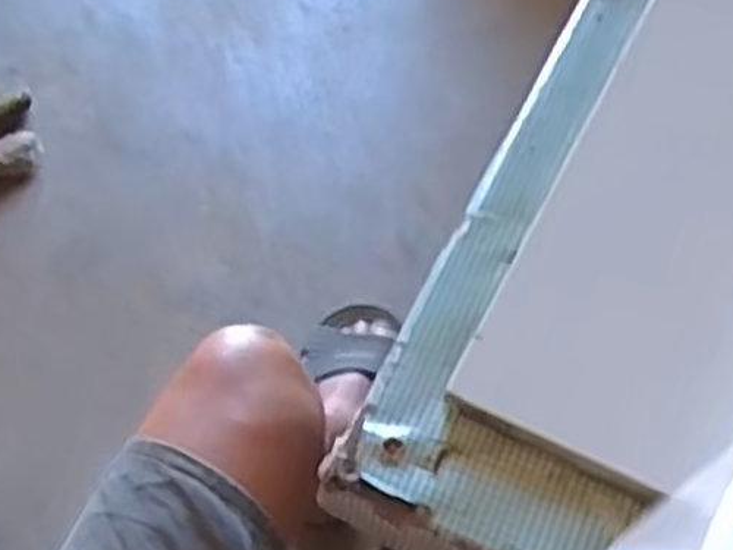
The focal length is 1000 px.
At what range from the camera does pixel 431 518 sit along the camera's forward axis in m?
0.332

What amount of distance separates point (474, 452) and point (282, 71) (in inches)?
41.67

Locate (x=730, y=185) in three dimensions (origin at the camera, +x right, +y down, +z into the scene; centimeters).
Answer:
(12.8, -3.1, 41.4)

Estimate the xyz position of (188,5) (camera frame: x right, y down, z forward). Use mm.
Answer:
(-256, -374, 1404)

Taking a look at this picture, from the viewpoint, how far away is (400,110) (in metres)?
1.336

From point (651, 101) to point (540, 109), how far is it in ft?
0.133

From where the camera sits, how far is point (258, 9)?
1417mm

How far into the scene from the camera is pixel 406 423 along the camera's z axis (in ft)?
1.145

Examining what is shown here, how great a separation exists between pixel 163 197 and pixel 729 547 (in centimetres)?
97.7

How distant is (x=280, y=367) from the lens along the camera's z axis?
1.796ft

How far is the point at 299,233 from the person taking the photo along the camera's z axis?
1.193m

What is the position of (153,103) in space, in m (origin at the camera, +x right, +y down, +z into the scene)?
(-0.282, -0.222, 1.287)

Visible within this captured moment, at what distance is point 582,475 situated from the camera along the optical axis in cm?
34.5

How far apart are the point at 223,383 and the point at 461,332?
0.648 feet

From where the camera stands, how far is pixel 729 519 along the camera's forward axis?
31.5 centimetres

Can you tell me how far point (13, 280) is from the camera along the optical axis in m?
1.113
